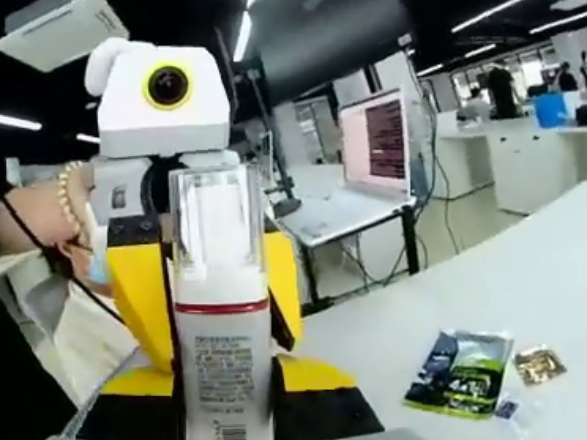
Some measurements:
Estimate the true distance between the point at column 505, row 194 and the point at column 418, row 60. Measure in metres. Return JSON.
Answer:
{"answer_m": 2.92}
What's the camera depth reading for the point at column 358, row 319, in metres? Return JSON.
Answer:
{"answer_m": 0.56}
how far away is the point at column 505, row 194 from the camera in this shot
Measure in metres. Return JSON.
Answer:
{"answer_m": 2.60}
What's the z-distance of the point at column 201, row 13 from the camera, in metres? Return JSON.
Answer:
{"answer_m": 2.90}
